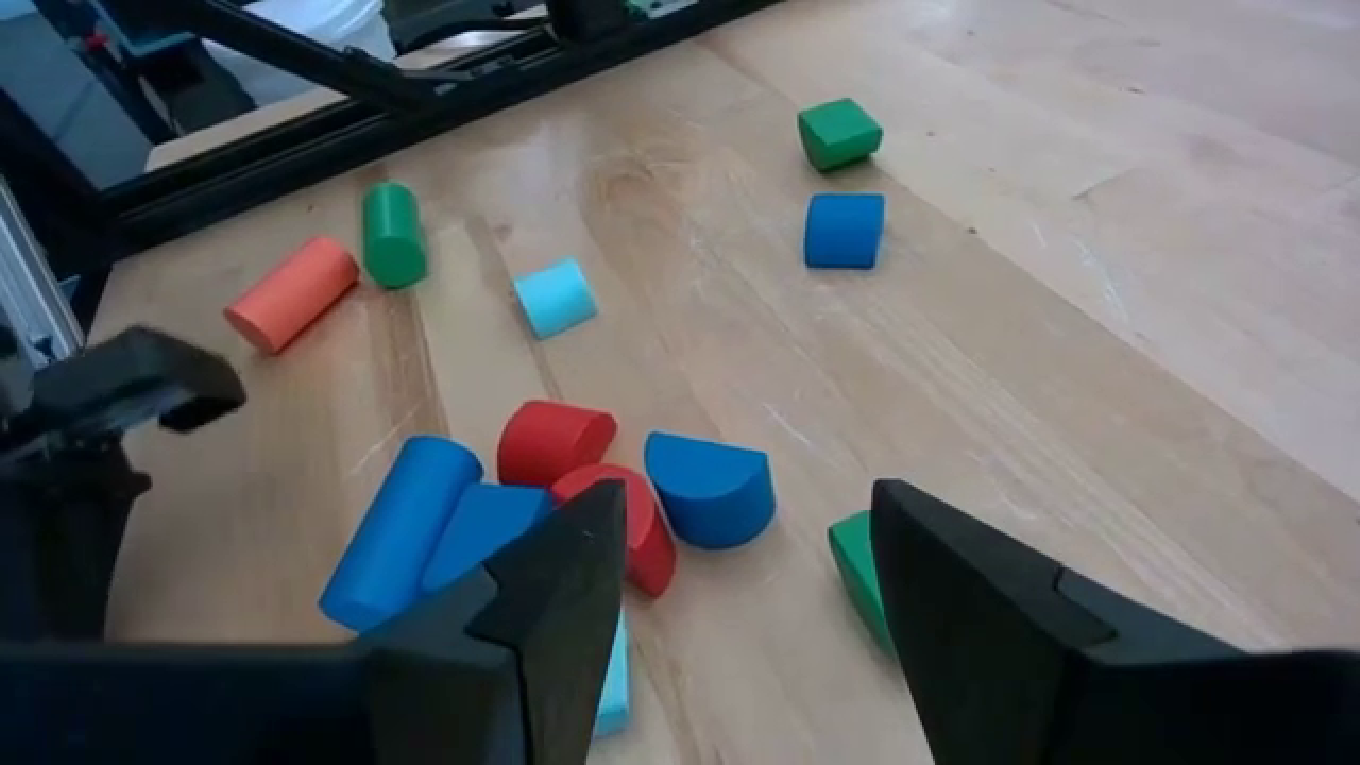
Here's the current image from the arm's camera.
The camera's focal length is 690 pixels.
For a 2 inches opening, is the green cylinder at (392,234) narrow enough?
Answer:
yes
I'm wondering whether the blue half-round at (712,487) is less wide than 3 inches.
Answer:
yes
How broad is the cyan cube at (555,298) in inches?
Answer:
about 1.2 inches
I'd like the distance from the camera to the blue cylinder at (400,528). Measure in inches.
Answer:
about 8.5 inches
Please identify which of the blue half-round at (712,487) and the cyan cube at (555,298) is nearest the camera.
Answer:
the blue half-round
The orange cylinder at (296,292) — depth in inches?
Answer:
about 13.3 inches
